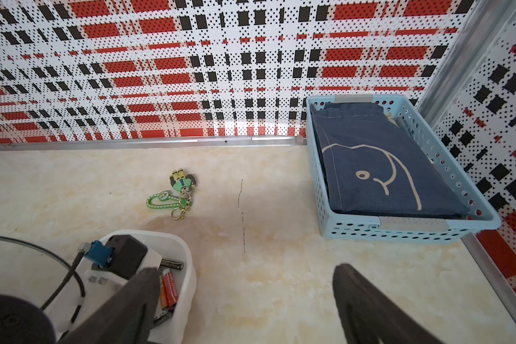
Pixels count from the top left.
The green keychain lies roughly 36.1 cm from the fingertips.
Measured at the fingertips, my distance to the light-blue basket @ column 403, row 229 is 27.2 cm.
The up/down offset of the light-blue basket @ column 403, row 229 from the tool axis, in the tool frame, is 10.0 cm down.
